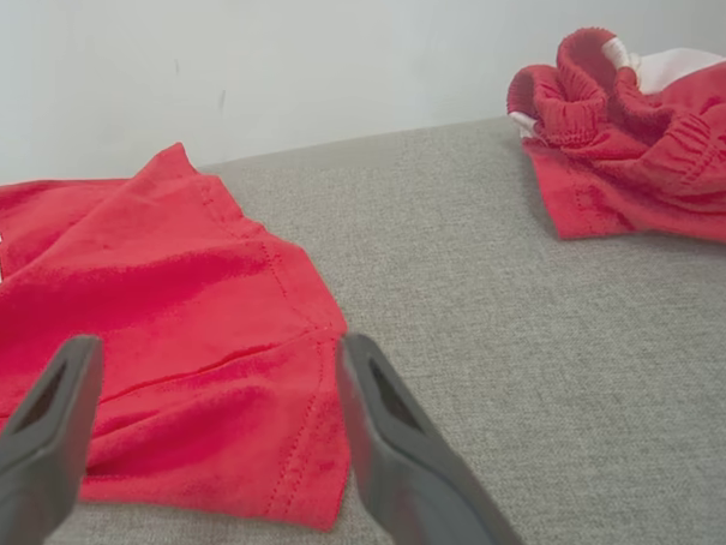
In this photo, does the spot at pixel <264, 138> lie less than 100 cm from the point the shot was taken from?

Yes

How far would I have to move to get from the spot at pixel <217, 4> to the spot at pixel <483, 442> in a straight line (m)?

0.448 m

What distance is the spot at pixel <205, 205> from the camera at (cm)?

30.2 cm

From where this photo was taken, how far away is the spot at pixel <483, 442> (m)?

0.180 m

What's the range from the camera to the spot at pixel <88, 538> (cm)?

15.5 cm

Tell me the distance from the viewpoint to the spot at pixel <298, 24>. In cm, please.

51.2 cm

